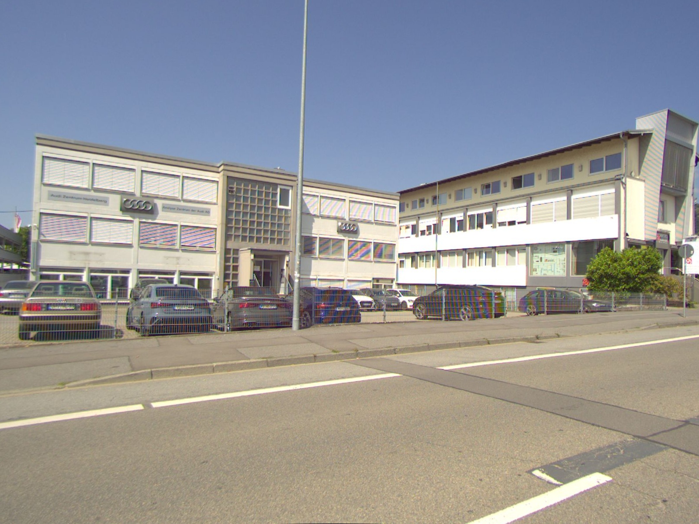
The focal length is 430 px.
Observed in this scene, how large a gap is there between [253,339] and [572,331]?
391 inches

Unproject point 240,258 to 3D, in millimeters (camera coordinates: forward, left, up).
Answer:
(27562, 7013, 218)

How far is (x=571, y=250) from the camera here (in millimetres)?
33190

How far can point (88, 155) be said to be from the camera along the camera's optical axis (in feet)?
80.5

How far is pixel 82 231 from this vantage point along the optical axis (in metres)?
24.4

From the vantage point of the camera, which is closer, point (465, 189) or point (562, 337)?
point (562, 337)

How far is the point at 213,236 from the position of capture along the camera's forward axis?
93.2ft

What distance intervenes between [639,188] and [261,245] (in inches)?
1078

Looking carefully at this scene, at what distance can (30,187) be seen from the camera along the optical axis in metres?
23.0

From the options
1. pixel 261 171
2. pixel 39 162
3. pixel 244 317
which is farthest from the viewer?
pixel 261 171

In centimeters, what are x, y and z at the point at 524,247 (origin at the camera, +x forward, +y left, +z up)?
(3607, -1446, 115)

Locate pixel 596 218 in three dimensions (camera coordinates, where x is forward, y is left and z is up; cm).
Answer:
(3105, -1753, 292)

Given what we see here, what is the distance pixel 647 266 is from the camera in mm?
27187

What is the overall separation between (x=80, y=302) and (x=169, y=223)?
57.9ft

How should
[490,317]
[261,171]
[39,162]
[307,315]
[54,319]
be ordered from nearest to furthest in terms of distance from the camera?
1. [54,319]
2. [307,315]
3. [490,317]
4. [39,162]
5. [261,171]

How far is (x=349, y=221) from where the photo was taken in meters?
33.9

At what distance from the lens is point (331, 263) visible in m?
33.1

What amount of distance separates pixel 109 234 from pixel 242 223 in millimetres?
7905

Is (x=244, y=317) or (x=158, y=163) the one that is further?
(x=158, y=163)

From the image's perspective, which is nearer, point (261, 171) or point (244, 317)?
point (244, 317)

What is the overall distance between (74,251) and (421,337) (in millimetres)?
22185

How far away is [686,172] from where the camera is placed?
110ft

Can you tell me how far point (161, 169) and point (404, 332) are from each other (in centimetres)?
2149
